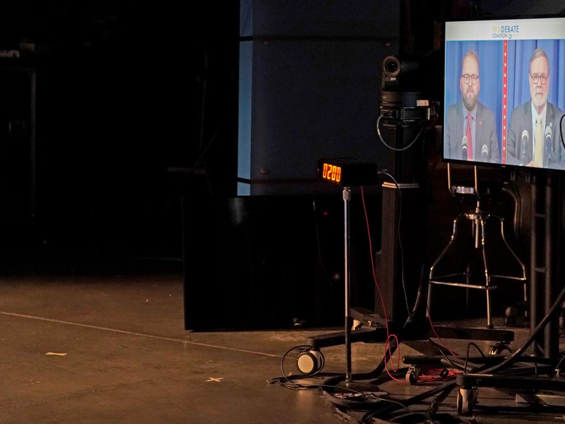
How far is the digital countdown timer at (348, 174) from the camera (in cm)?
457.4
